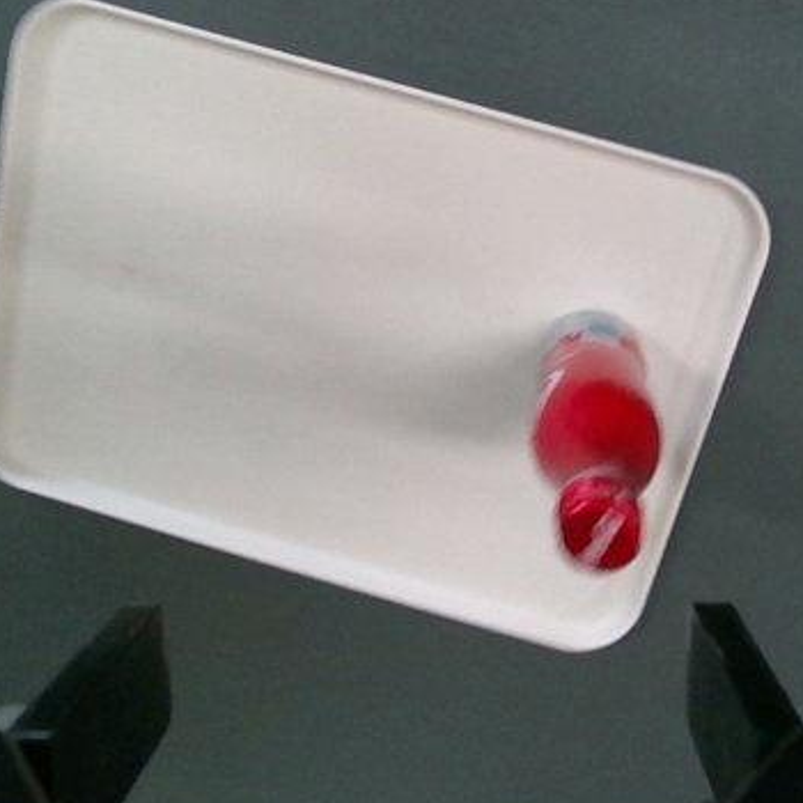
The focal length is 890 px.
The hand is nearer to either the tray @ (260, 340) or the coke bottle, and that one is the coke bottle.
